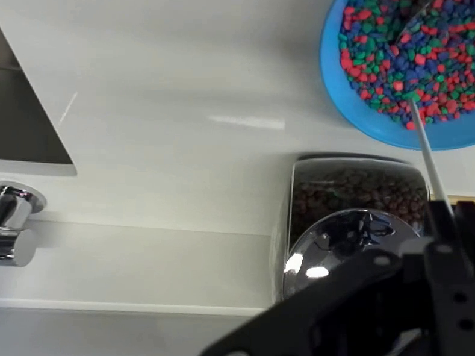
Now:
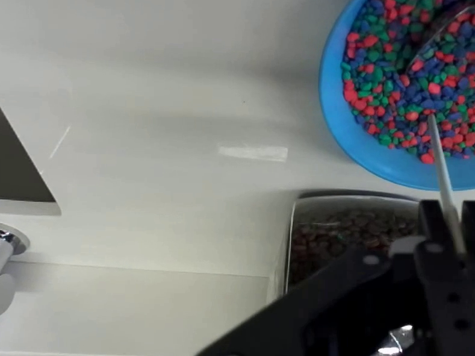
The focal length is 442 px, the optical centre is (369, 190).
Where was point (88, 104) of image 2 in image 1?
[106, 71]
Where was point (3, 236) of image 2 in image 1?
[22, 195]
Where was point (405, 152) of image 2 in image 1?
[391, 118]
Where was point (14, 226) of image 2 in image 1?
[32, 186]
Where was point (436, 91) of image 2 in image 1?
[421, 62]
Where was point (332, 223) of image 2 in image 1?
[329, 181]
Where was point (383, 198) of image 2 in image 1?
[375, 160]
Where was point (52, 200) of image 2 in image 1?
[69, 162]
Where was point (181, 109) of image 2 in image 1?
[191, 76]
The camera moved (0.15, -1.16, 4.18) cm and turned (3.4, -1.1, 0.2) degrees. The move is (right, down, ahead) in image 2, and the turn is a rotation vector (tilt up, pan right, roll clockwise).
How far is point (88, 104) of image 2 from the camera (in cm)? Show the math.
Same point in image 1: (106, 71)
Lens distortion: small
With the camera's turn undone = (106, 71) rotated by (-3.4, 1.1, -0.2) degrees = (121, 101)
Parallax in x = 121 - 88 = 33 px
Pixels from centre = 121 - 369 = -248 px
Depth = (focal length * move right - pixels from centre * move ahead) / parallax = (442 * 0.15 - (-248) * 4.18) / 33 = (66.3 - (-1036.64)) / 33 = 1102.94 / 33 = 33.4 cm
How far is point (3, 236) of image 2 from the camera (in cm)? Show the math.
Same point in image 1: (22, 195)
Lens distortion: small
With the camera's turn undone = (22, 195) rotated by (-3.4, 1.1, -0.2) degrees = (35, 222)
Parallax in x = 35 - 3 = 32 px
Pixels from centre = 35 - 369 = -334 px
Depth = (focal length * move right - pixels from centre * move ahead) / parallax = (442 * 0.15 - (-334) * 4.18) / 32 = (66.3 - (-1396.12)) / 32 = 1462.42 / 32 = 45.7 cm
